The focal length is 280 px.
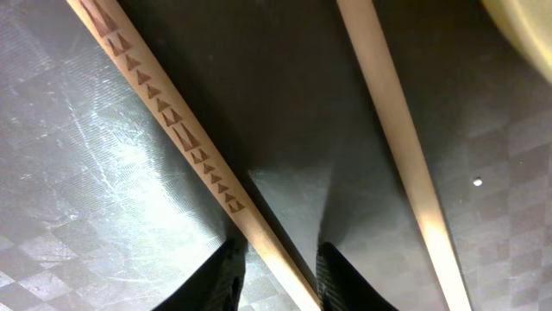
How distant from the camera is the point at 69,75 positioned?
6.2 centimetres

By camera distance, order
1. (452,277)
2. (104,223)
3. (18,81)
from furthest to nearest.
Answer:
(452,277) > (104,223) > (18,81)

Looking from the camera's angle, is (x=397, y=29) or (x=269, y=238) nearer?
(x=397, y=29)

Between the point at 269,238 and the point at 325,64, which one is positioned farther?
the point at 269,238

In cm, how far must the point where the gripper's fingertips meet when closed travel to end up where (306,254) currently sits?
1.1

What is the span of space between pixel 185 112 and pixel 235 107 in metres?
0.012

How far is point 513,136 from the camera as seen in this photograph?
80 mm

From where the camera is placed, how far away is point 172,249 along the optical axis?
91 mm

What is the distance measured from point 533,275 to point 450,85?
100 millimetres

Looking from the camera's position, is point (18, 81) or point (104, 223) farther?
point (104, 223)

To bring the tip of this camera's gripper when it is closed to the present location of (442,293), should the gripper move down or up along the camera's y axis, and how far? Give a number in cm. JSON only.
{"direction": "down", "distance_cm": 2.3}

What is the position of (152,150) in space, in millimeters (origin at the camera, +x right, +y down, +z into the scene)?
(-33, -1, 73)

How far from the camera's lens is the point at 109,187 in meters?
0.078

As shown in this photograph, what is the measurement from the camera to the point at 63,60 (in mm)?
61

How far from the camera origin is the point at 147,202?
81 mm

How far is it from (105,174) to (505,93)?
109 mm

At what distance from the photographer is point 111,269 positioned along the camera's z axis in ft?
0.305

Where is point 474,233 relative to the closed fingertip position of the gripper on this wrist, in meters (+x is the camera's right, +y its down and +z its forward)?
(0.071, -0.006, 0.004)

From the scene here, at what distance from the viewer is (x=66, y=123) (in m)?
0.068

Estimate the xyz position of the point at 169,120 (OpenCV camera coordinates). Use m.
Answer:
(-0.027, -0.009, 0.069)

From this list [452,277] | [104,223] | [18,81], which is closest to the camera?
[18,81]

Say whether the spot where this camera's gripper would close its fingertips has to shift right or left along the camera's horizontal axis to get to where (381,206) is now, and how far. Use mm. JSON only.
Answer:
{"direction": "right", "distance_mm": 34}

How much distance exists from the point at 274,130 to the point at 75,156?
0.171ft

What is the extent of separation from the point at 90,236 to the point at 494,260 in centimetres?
14.4

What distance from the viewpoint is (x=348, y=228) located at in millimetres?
92

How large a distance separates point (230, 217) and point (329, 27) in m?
0.057

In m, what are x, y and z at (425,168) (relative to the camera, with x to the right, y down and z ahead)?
(0.044, 0.004, 0.083)
